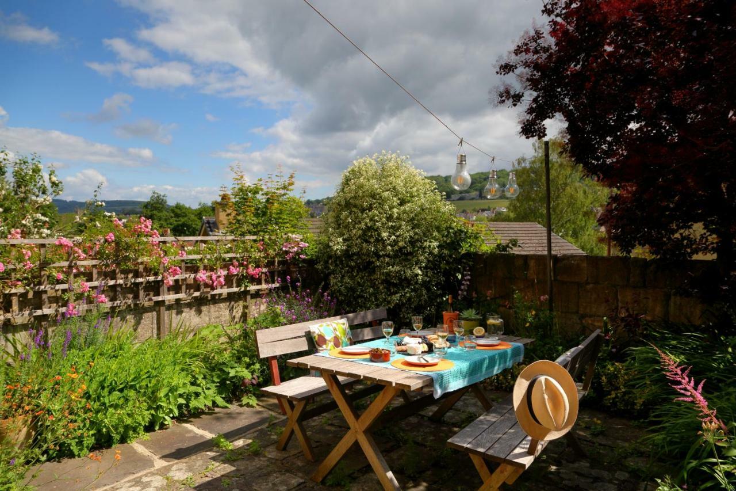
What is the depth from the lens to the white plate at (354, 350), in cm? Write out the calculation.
Opposite edges: (339, 350), (369, 350)
Actual size across the view ≈ 22.7 cm
Size in pixels = 369 - 339 = 30 px
Focal length ≈ 460 px
Distance = focal length × actual size / size in pixels = 460 × 22.7 / 30 = 348.1 cm
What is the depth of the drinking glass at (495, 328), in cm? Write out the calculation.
Opposite edges: (494, 314), (494, 338)
Actual size across the view ≈ 21.1 cm
Size in pixels = 338 - 314 = 24 px
Distance = focal length × actual size / size in pixels = 460 × 21.1 / 24 = 404.4 cm
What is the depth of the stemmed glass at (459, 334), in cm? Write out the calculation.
Opposite edges: (457, 319), (460, 345)
Actual size across the view ≈ 21.8 cm
Size in pixels = √((460 - 457)² + (345 - 319)²) = 26 px
Distance = focal length × actual size / size in pixels = 460 × 21.8 / 26 = 385.7 cm
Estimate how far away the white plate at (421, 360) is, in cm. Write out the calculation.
Opposite edges: (404, 360), (439, 360)
Actual size across the view ≈ 24.5 cm
Size in pixels = 439 - 404 = 35 px
Distance = focal length × actual size / size in pixels = 460 × 24.5 / 35 = 322.0 cm
